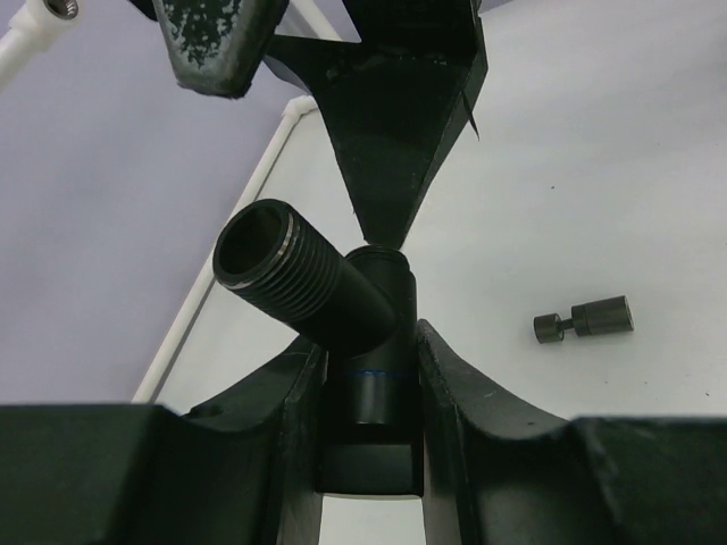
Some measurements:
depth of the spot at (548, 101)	52 cm
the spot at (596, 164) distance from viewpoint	44 cm
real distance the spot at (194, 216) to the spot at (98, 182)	16 cm
